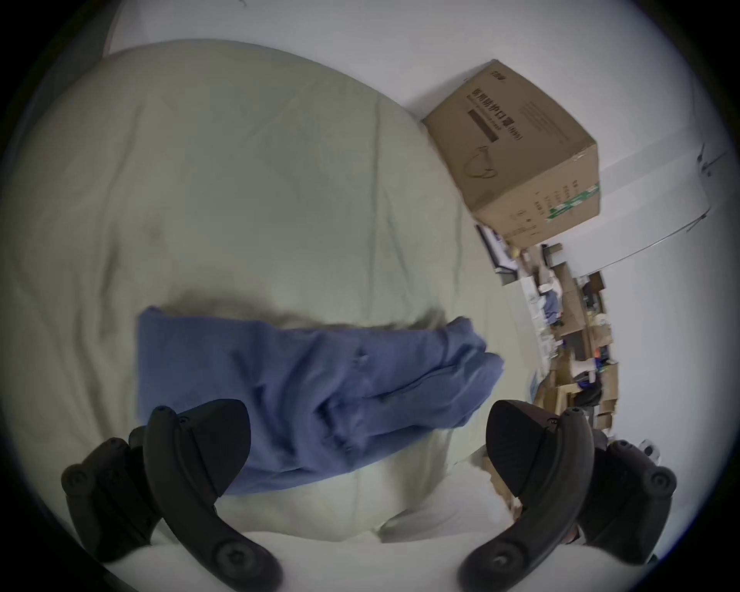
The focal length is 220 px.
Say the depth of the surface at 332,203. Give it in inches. I'd say 11.2 inches.
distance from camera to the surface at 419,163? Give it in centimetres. About 52.4 centimetres from the camera.
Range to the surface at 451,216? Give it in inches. Roughly 20.3 inches.
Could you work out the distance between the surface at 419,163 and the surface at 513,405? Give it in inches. Approximately 24.4 inches.
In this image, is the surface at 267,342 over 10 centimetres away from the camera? Yep
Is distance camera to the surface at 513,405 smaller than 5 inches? Yep
